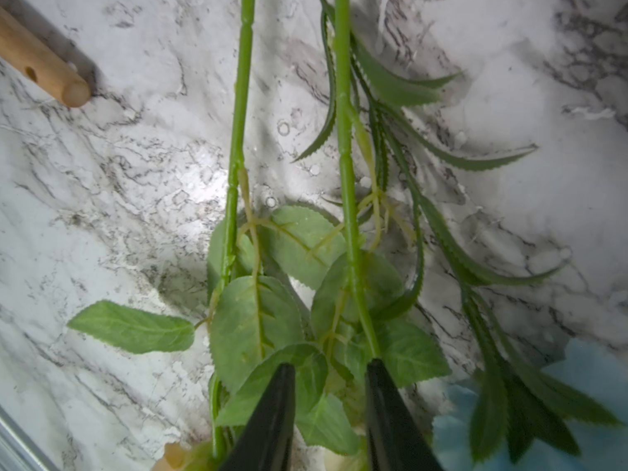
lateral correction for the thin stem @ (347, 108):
Right: 6 mm.
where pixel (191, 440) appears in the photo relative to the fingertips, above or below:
Below.
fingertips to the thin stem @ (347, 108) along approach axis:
41 mm.
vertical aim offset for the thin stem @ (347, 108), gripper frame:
Up: 78 mm.
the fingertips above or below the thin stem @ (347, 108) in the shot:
Below.
